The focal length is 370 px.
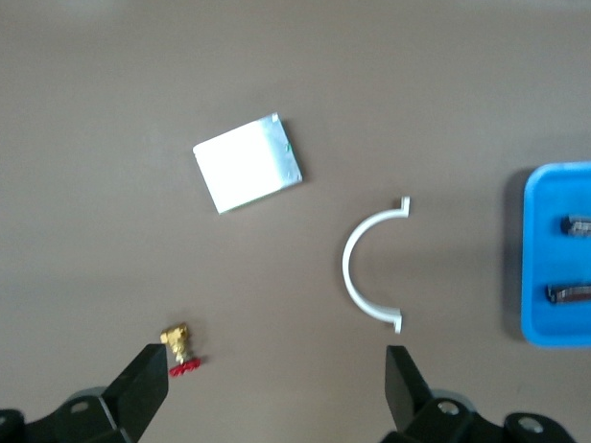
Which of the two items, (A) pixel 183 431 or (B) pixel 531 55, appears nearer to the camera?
(B) pixel 531 55

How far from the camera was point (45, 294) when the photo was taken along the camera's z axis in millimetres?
610

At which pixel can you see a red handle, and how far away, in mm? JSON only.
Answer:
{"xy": [185, 367], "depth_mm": 581}

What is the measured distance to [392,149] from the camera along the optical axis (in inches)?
21.50

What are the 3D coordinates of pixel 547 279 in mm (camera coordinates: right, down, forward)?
(379, 87, 549)

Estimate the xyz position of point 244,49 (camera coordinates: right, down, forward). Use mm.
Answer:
(-75, -252, 545)

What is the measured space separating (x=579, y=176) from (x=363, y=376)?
17.10 inches

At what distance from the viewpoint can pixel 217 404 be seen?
24.08 inches

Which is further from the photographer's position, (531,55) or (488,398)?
(488,398)

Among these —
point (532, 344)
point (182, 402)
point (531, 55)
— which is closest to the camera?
point (531, 55)

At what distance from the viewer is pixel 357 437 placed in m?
0.60

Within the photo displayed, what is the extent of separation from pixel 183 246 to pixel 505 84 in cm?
53.3

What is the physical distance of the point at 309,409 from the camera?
0.60 meters

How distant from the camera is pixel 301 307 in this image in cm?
58.3

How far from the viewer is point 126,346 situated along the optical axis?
0.61 metres

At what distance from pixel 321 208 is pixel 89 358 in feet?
1.51

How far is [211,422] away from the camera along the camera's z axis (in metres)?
0.62

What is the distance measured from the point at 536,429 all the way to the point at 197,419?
637 mm
